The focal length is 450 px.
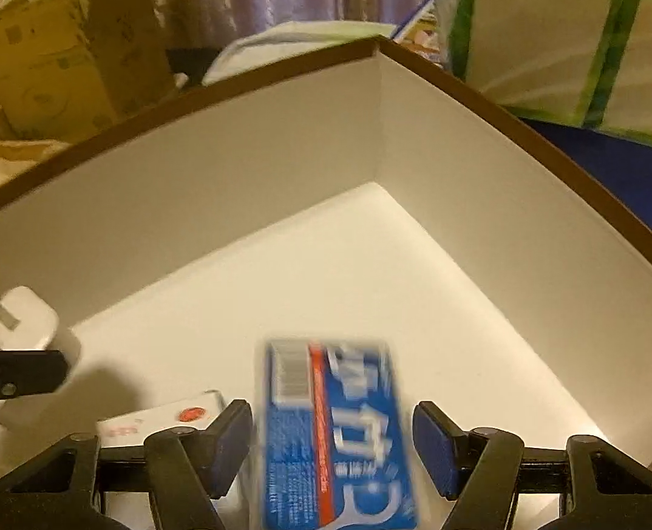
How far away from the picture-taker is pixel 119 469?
0.081 meters

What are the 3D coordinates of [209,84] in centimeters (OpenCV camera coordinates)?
(-5.8, -9.2, 21.2)

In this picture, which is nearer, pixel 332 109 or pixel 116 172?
pixel 116 172

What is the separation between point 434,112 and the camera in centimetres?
23.0

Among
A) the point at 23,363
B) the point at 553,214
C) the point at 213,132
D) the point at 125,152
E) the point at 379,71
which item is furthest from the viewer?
the point at 379,71

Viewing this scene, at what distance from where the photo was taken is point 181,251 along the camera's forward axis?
10.81 inches

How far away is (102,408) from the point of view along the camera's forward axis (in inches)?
9.00

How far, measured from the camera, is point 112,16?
30.77 inches

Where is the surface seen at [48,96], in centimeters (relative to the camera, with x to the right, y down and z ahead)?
(-63.6, -40.2, 85.6)

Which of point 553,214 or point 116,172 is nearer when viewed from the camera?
point 553,214

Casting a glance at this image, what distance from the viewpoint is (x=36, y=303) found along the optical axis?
0.172m

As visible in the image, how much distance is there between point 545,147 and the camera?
0.570 ft

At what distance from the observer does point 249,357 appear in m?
0.246

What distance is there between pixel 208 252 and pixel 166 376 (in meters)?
0.086

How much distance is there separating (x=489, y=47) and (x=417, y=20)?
0.141 metres

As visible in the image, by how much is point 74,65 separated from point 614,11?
962mm

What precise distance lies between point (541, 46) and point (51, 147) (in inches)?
40.22

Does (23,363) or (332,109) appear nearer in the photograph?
(23,363)

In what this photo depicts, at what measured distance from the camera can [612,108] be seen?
0.684ft

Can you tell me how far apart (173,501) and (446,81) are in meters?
0.214

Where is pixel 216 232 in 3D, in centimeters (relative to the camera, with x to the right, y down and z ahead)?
(-6.9, -2.1, 28.1)

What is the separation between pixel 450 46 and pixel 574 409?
20.4cm

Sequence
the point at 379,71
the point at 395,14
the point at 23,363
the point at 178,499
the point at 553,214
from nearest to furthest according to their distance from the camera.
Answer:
the point at 178,499 < the point at 23,363 < the point at 553,214 < the point at 379,71 < the point at 395,14
